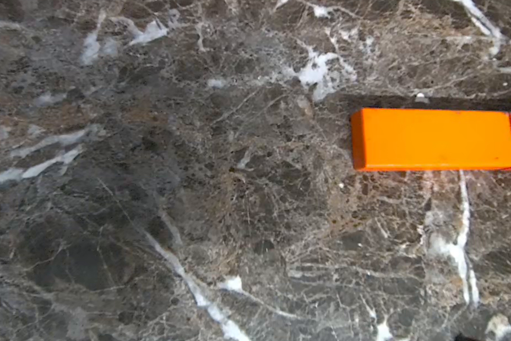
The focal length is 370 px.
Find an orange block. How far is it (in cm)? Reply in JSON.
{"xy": [400, 139], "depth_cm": 19.1}
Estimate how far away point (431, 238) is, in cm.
19.9
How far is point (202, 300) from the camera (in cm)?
17.2
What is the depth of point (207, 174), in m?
0.183
